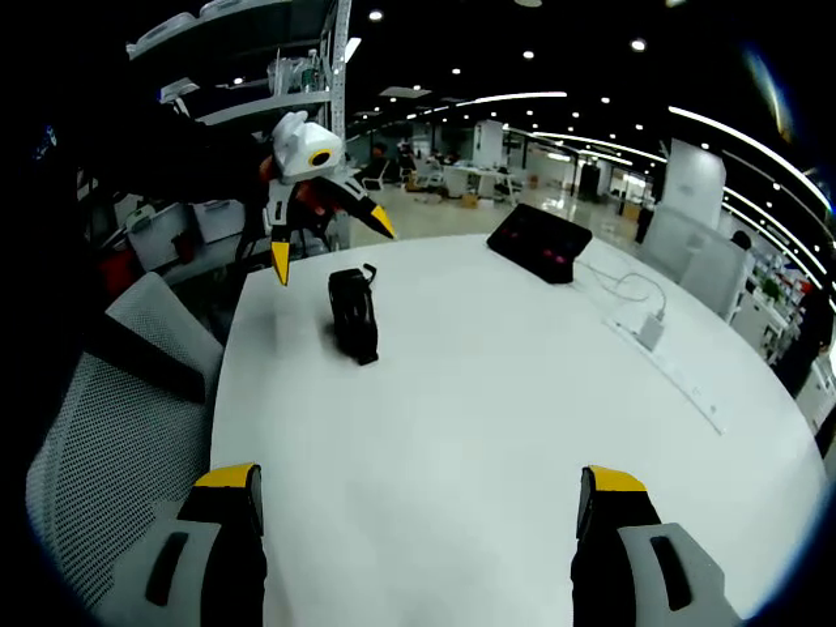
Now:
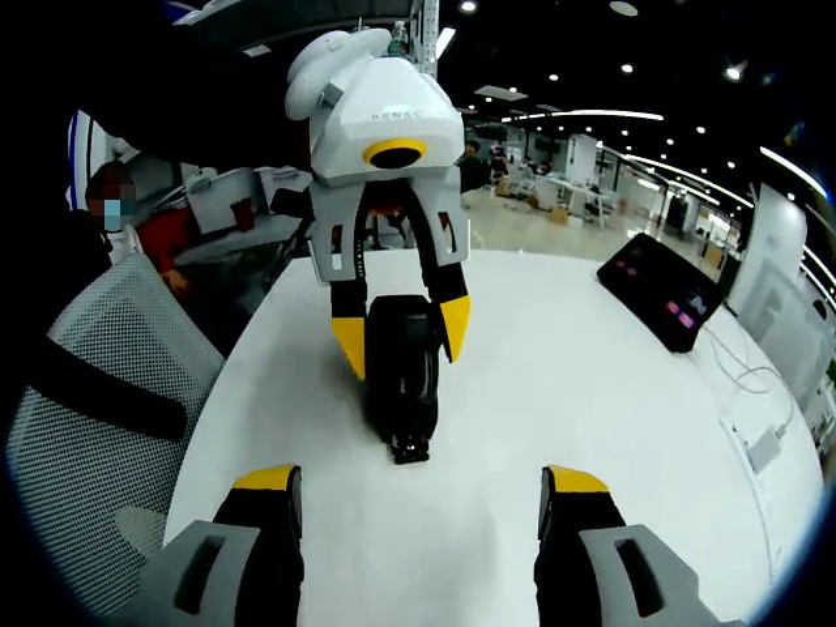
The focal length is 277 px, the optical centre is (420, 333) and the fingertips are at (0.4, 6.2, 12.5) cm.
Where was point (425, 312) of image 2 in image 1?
[360, 274]
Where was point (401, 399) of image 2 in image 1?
[356, 322]
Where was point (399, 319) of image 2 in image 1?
[346, 280]
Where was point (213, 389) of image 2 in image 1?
[220, 379]
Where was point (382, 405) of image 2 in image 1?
[349, 331]
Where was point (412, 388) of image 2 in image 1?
[361, 312]
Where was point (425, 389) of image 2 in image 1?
[367, 314]
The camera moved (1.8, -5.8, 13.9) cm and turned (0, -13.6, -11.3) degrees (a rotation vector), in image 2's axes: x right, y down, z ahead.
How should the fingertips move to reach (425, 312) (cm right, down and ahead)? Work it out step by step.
Same point in image 1: (360, 274)
Lens distortion: too large to triangulate
Depth by eye ≈ 16.9 cm
Right of the camera = (x − centre x) × depth / focal length = (425 − 420) × 16.9 / 277 = 0.3 cm
Down from the camera = (y − centre y) × depth / focal length = (312 − 333) × 16.9 / 277 = -1.3 cm
Offset = (right, down, depth) − fingertips = (0.3, -1.3, 16.9) − (0.4, 6.2, 12.5) = (-0.1, -7.5, 4.4) cm
Between the fingers? no
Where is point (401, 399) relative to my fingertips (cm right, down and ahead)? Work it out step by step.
Same point in image 1: (356, 322)
Lens distortion: small
With the camera's turn undone = (356, 322) rotated by (0, 13.6, 11.3) degrees = (426, 317)
Parallax in y = 317 − 399 = -82 px
Pixels from centre = 317 − 333 = -16 px
Depth = (focal length × move down − pixels from centre × move ahead) / parallax = (277 × (-5.8) − (-16) × 13.9) / (-82) = (-1606.6 − (-222.4)) / (-82) = -1384.2 / (-82) = 16.9 cm
Right of the camera = (x − centre x) × depth / focal length = (401 − 420) × 16.9 / 277 = -1.2 cm
Down from the camera = (y − centre y) × depth / focal length = (399 − 333) × 16.9 / 277 = 4.0 cm
Offset = (right, down, depth) − fingertips = (-1.2, 4.0, 16.9) − (0.4, 6.2, 12.5) = (-1.6, -2.2, 4.4) cm
Between the fingers? no
